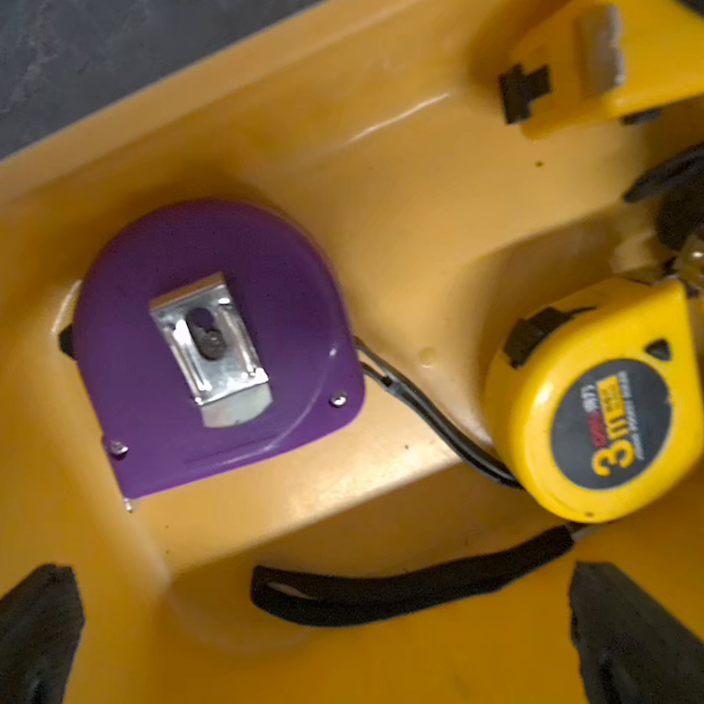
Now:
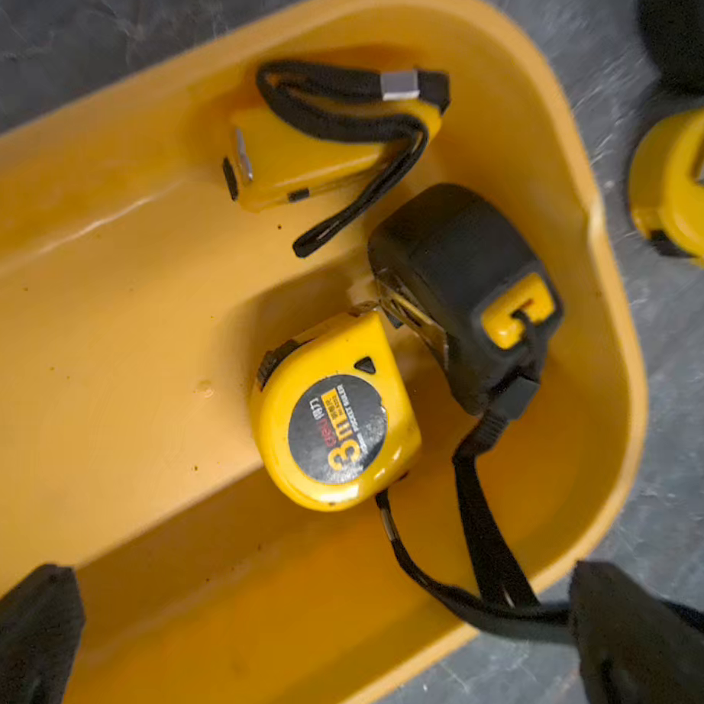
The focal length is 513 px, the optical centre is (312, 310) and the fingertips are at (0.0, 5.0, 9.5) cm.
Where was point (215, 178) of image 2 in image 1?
[484, 94]
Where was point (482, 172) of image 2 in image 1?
out of view
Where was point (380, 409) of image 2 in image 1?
[666, 406]
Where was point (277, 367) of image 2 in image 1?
[543, 342]
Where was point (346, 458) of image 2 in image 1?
[614, 462]
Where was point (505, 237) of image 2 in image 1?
out of view
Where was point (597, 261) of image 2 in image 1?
out of view
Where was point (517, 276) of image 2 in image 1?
out of view
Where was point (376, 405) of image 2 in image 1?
[663, 401]
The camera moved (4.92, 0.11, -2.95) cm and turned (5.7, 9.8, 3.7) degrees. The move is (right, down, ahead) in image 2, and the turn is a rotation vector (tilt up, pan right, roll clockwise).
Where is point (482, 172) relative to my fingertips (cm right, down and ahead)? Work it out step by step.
Same point in image 1: out of view, so can't triangulate
Estimated depth: about 17.1 cm
Right of the camera: about 5.7 cm
Down from the camera: about -4.3 cm
Offset = (right, down, depth) - fingertips = (5.7, -4.3, 17.1) - (0.0, 5.0, 9.5) = (5.7, -9.3, 7.6) cm
Would the fingertips close on that exact spot? no
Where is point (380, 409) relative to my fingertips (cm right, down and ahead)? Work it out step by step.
Same point in image 1: (666, 406)
Lens distortion: small
Without the rotation = (666, 406) rotated by (-5.7, -9.8, -3.7) degrees = (561, 429)
Disparity in x = 561 - 380 = 181 px
Pixels from centre = 561 - 312 = 249 px
Depth = (focal length * move right - pixels from centre * move ahead) / disparity = (513 * 4.92 - 249 * (-2.95)) / 181 = (2523.96 - (-734.55)) / 181 = 3258.51 / 181 = 18.0 cm
Right of the camera: about 2.4 cm
Down from the camera: about 3.3 cm
Offset = (right, down, depth) - fingertips = (2.4, 3.3, 18.0) - (0.0, 5.0, 9.5) = (2.4, -1.7, 8.5) cm
Would the fingertips close on that exact spot? no
